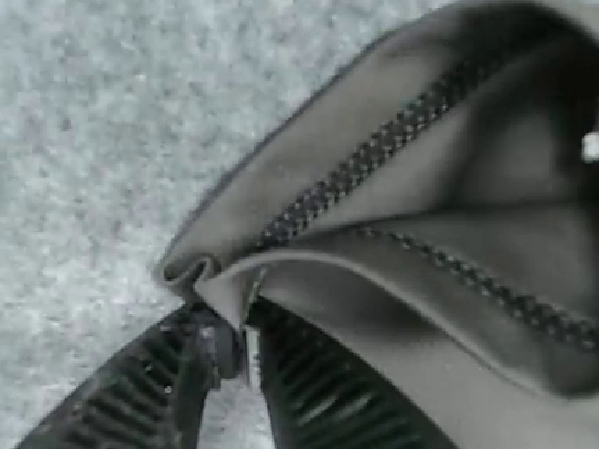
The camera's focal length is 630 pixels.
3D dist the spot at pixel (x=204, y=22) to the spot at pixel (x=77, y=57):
2 centimeters
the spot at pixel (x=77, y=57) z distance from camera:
10 centimeters
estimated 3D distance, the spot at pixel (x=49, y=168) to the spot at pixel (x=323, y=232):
5 centimeters
